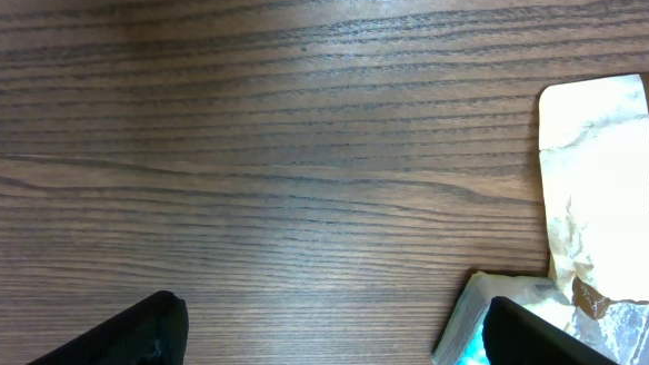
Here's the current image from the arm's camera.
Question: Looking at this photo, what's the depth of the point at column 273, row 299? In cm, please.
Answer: About 20cm.

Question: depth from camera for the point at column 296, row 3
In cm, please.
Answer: About 13cm.

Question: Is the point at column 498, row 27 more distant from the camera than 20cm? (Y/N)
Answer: N.

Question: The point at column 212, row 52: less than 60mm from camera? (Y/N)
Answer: N.

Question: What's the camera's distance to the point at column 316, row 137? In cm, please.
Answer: About 16cm.

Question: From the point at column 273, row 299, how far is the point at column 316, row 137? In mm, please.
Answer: About 95mm.

